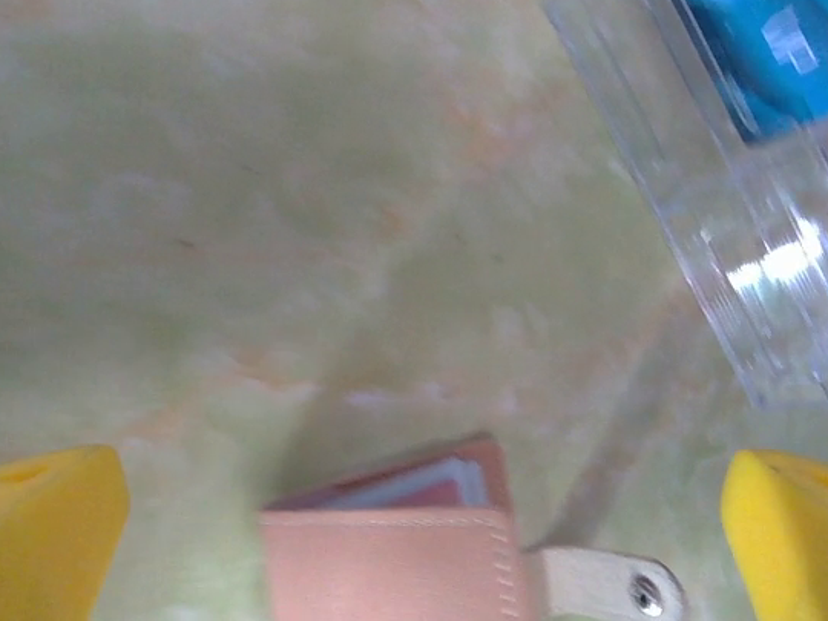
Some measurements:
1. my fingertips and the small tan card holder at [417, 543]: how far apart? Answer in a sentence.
Right now, the small tan card holder is 10 cm from the gripper tips.
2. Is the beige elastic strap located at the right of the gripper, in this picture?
yes
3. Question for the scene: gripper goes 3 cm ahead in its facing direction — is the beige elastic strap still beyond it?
yes
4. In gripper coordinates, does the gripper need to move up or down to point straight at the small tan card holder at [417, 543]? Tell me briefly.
Go down.
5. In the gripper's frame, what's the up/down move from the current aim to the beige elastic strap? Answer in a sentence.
Measured in the wrist cam image, the beige elastic strap's vertical distance from the end effector's aim line is 11 cm down.
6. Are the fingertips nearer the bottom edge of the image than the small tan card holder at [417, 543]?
No.
